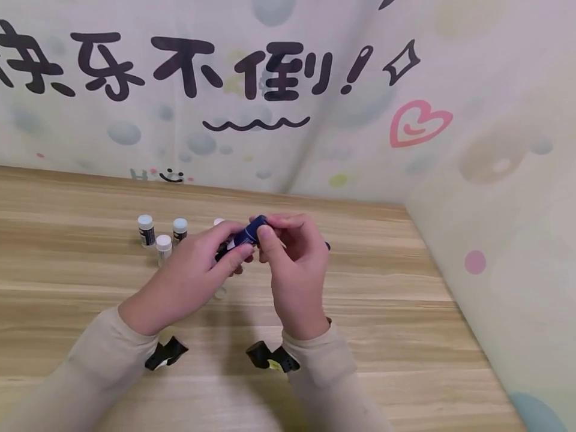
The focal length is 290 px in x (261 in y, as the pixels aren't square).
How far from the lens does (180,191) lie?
645 mm

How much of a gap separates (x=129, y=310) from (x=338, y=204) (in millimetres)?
577

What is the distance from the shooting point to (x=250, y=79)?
462 mm

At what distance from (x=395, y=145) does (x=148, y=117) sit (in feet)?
1.687

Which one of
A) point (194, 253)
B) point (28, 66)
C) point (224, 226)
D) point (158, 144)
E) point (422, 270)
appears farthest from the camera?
point (422, 270)

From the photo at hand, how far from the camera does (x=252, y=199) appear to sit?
0.693 metres

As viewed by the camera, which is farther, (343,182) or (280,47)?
(343,182)

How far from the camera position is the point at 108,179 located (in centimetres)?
62.1

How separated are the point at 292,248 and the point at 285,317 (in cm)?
8.8

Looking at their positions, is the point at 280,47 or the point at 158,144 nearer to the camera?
the point at 280,47

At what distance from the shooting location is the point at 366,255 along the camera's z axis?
670 millimetres

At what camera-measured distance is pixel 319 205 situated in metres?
0.730

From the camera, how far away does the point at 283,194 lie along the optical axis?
2.421 ft

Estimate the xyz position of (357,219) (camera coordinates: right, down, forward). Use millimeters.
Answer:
(171, 8, 742)

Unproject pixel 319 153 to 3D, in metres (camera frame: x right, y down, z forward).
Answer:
(0.068, -0.152, 0.642)

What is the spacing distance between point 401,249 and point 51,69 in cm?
77.8

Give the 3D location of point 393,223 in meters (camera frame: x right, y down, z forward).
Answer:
(0.267, 0.021, 0.773)

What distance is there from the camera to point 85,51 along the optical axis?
385 mm

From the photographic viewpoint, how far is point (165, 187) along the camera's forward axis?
645 mm

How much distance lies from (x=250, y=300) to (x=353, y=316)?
0.650 ft

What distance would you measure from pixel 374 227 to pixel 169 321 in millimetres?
572

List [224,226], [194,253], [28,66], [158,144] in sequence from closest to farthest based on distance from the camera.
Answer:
[194,253]
[224,226]
[28,66]
[158,144]

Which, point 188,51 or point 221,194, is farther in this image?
point 221,194
